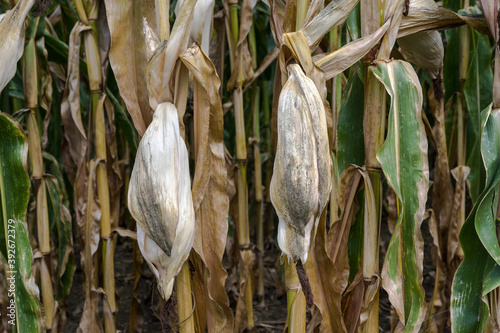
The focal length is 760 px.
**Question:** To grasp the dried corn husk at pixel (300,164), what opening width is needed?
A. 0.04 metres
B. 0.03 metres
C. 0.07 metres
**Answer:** C.

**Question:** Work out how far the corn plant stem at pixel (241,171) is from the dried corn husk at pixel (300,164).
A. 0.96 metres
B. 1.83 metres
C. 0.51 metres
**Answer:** C.

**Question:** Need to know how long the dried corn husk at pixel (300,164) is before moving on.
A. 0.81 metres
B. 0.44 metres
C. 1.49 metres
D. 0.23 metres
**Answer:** D.

